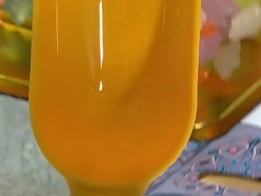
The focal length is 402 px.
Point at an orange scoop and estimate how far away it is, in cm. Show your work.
Pixel: (116, 48)
Endpoints: (35, 135), (185, 142)
Apparent span = √((185 − 35)² + (142 − 135)²) = 150 px
Actual span ≈ 5.0 cm
Depth = focal length × actual span ÷ apparent span = 402 × 5.0 ÷ 150 = 13.4 cm
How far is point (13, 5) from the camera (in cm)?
18.9
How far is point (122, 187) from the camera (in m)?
0.127
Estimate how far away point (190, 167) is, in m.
0.356
